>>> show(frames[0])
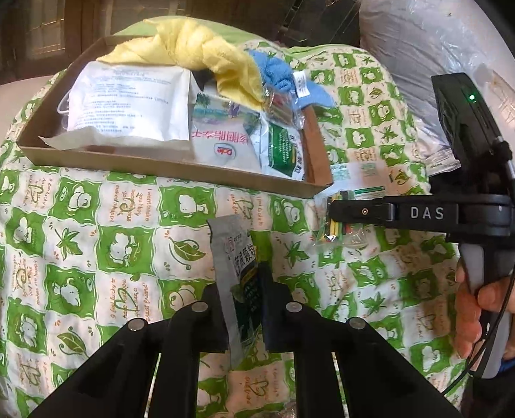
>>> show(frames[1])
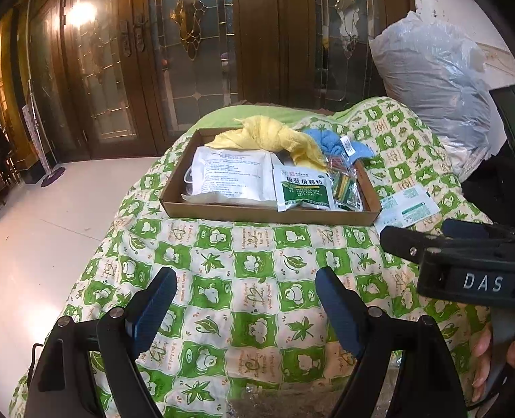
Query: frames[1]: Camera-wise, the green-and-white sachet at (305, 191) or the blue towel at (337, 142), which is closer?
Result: The green-and-white sachet
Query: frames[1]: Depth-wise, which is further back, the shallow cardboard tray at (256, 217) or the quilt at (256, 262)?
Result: The shallow cardboard tray
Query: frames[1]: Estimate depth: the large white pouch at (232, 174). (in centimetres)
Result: Approximately 26.6 centimeters
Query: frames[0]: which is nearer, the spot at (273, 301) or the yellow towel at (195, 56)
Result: The spot at (273, 301)
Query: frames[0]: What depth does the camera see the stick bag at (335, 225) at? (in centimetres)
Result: Approximately 17.4 centimeters
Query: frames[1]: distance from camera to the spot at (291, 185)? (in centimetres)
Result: Approximately 27.1 centimeters
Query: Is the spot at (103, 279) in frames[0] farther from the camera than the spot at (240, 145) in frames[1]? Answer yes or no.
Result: No
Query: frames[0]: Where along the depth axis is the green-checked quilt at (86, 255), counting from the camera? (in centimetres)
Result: Approximately 11.0 centimeters
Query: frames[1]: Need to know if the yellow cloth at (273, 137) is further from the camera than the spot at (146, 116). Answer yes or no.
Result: No
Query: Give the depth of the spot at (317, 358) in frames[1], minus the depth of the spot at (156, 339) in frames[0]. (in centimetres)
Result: 9.3 centimeters
